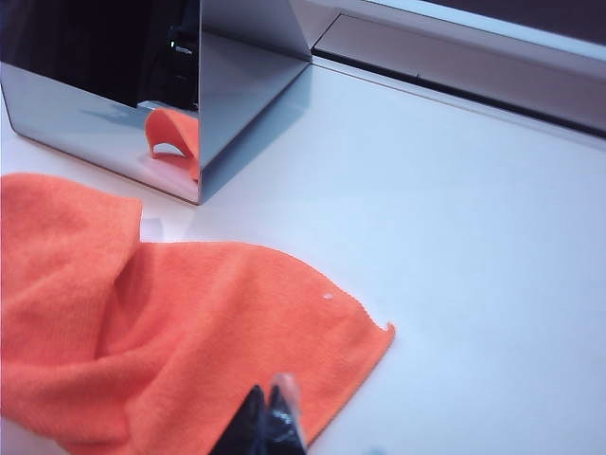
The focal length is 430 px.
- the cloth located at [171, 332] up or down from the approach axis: down
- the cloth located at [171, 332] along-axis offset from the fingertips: 131 millimeters
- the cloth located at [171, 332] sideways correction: left 79 millimeters
